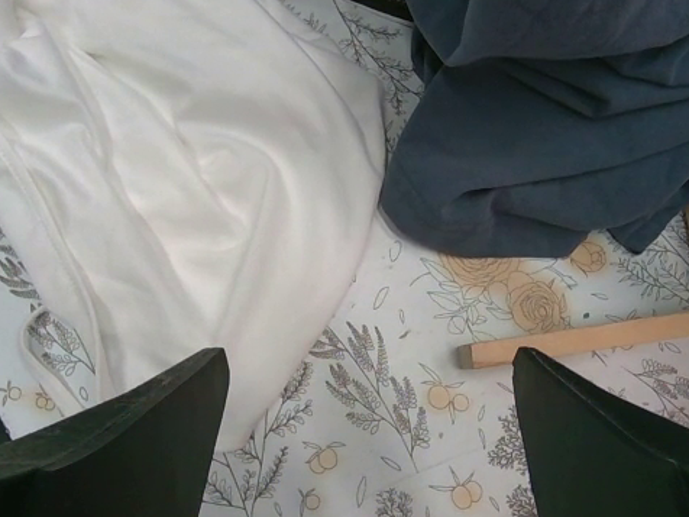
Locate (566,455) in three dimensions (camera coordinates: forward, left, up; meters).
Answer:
(0.104, -0.042, -0.038)

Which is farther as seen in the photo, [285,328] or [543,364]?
[285,328]

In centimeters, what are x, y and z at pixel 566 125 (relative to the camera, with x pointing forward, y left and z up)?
(26.0, -10.2, 6.1)

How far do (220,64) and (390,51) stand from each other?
92 mm

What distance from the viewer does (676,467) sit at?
6.9 centimetres

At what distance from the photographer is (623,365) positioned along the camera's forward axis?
0.902 feet

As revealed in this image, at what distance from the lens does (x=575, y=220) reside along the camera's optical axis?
268 mm

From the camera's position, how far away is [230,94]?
273 millimetres

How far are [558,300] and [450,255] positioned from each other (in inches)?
2.32

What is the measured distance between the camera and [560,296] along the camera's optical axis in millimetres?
282

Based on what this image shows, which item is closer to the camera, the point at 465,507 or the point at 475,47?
the point at 475,47

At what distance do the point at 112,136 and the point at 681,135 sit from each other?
0.266 meters

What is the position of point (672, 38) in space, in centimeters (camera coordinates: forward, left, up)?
(21.1, -12.4, 8.3)

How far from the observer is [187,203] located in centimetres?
27.8

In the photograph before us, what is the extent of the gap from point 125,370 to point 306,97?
153 mm

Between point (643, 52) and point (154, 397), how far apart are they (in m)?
0.232

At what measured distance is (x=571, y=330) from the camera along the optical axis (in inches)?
10.02

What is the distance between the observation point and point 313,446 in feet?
0.859

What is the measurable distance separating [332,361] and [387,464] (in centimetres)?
5.5

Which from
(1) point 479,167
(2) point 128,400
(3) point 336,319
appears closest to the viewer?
(2) point 128,400

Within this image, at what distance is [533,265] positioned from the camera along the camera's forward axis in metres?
0.285

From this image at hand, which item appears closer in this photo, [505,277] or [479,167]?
[479,167]

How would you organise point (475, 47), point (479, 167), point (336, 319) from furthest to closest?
point (336, 319) → point (479, 167) → point (475, 47)
